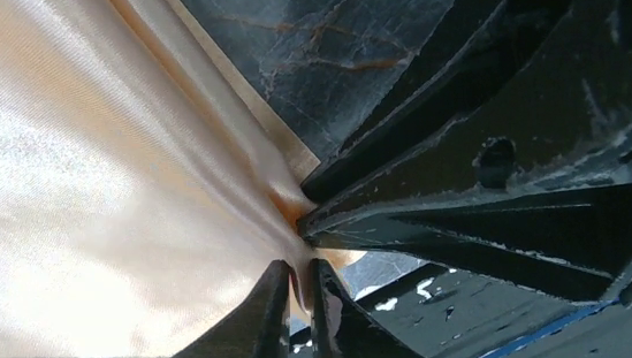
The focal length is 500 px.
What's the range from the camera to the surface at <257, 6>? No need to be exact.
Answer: 14 cm
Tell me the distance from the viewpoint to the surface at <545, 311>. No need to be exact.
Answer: 22 cm
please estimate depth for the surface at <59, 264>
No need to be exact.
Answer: 17 cm
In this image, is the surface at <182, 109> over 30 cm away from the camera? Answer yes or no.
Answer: No
